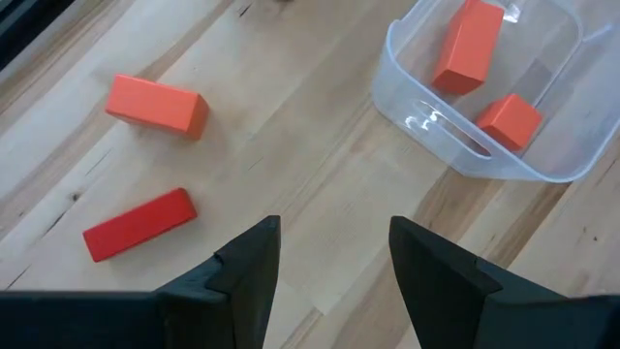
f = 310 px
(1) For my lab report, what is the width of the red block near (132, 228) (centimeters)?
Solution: 2.4
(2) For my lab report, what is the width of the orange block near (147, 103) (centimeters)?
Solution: 3.0
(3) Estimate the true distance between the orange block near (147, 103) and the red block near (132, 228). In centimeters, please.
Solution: 9.0
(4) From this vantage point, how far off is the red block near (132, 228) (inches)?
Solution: 8.9
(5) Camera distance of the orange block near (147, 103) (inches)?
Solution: 8.7
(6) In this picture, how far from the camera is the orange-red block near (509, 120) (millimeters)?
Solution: 225
